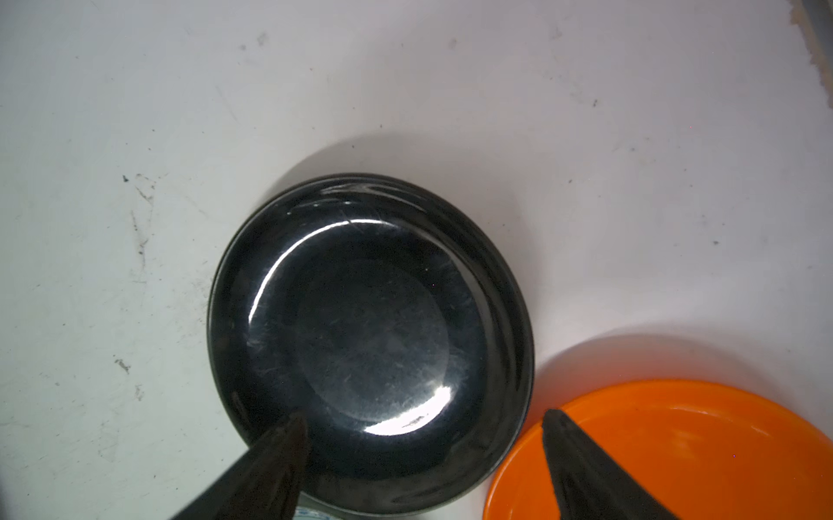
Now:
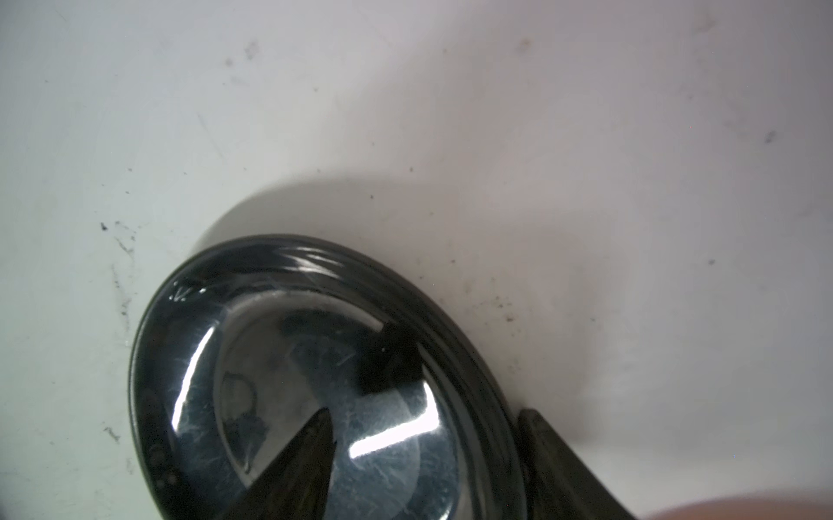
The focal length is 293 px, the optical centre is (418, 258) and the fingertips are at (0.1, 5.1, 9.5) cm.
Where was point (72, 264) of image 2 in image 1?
[91, 213]
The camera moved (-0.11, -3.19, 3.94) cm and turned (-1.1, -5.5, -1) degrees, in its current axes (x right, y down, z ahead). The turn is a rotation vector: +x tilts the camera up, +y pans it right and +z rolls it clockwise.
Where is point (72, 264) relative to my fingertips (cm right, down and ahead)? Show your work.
Match in image 1: (91, 213)
Lens distortion: small
Corrected for the turn = (91, 213) rotated by (1.1, 5.5, 1) degrees = (148, 207)
Parallax in x = 148 - 72 = 76 px
Pixels from centre = 148 - 418 = -270 px
Depth = (focal length * move right - pixels from centre * move ahead) / parallax = (293 * (-0.11) - (-270) * 3.94) / 76 = (-32.23 - (-1063.8)) / 76 = 1031.57 / 76 = 13.6 cm
Right of the camera = (x - centre x) * depth / focal length = (72 - 418) * 13.6 / 293 = -16.1 cm
Down from the camera = (y - centre y) * depth / focal length = (264 - 258) * 13.6 / 293 = 0.3 cm
Offset = (right, down, depth) - fingertips = (-16.1, 0.3, 13.6) - (0.1, 5.1, 9.5) = (-16.2, -4.8, 4.1) cm
Between the fingers? no
